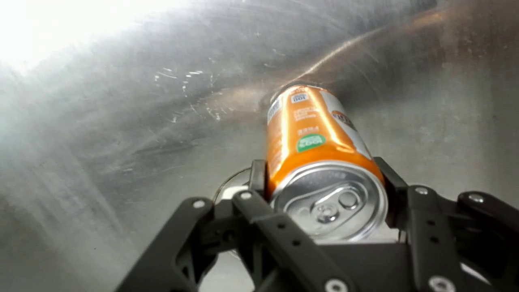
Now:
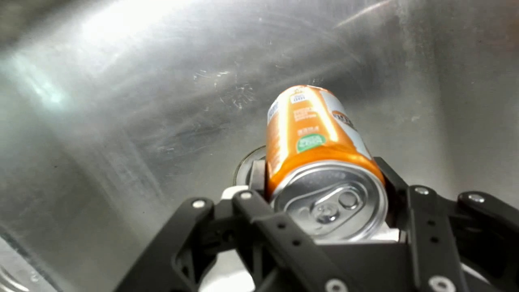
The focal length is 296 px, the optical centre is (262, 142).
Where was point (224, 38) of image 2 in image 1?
[195, 25]
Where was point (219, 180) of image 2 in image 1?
hidden
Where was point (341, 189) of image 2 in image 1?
moved
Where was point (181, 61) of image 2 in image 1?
[138, 55]
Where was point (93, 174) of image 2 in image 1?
[24, 202]
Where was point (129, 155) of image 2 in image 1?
[74, 176]
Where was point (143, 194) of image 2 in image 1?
[94, 226]
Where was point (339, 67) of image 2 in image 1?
[350, 68]
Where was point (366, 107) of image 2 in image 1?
[384, 122]
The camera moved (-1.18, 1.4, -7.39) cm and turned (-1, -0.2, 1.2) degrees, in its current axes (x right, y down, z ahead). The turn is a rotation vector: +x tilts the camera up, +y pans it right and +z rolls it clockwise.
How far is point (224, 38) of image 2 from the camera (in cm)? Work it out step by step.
In image 1: (195, 25)
Lens distortion: small
Corrected for the turn = (195, 25) rotated by (1, 0.2, -1.2) degrees = (193, 21)
Shift in x = 193 - 224 = -31 px
Pixels from centre = 193 - 262 = -69 px
Depth = (focal length × move right - pixels from centre × move ahead) / shift = (296 × (-1.18) - (-69) × (-7.39)) / (-31) = (-349.28 - 509.91) / (-31) = -859.19 / (-31) = 27.7 cm
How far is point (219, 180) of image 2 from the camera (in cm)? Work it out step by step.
In image 1: hidden, so can't triangulate
Depth ≈ 34.8 cm
